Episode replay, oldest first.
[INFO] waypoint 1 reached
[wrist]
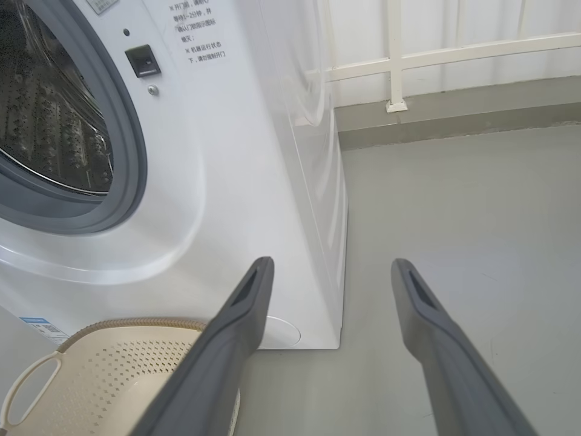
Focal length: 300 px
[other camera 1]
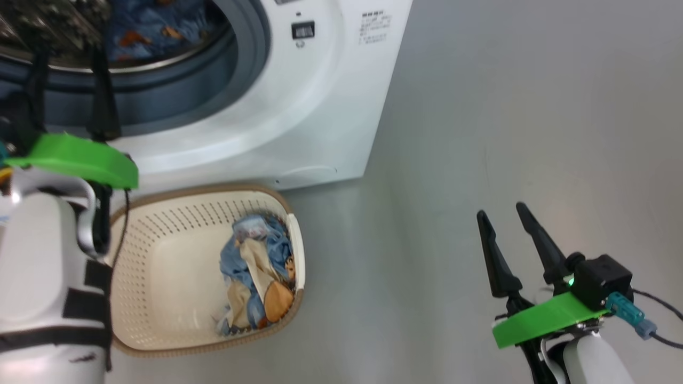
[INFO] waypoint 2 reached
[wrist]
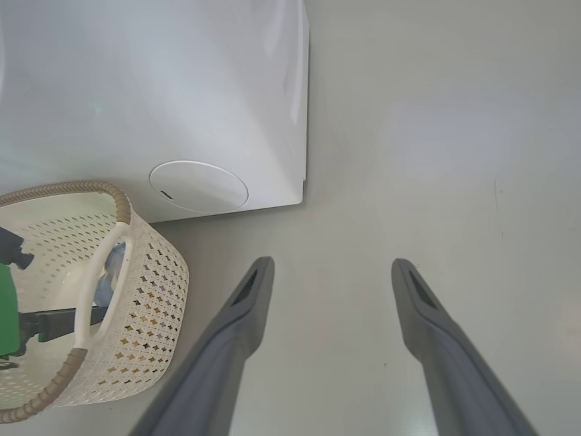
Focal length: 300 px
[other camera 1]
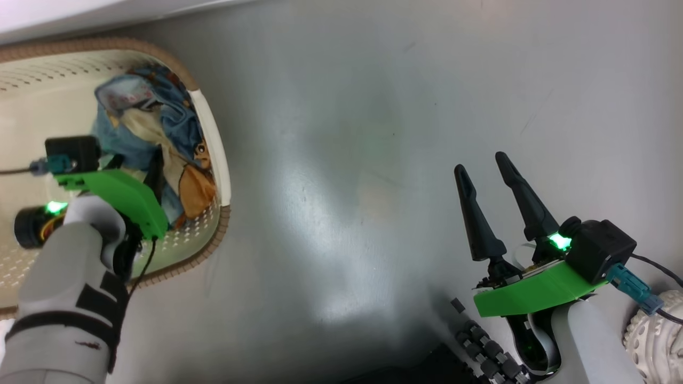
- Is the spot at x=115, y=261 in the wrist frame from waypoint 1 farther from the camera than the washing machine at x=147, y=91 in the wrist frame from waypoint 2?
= Yes.
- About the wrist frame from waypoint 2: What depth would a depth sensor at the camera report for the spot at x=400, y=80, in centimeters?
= 43.6
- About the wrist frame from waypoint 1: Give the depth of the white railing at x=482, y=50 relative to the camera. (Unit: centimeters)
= 80.0
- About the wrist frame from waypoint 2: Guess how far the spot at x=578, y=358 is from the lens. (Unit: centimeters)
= 22.6
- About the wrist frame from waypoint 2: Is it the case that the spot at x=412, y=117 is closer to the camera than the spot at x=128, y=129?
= No.
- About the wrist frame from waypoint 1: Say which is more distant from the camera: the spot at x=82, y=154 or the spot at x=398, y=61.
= spot at x=398, y=61
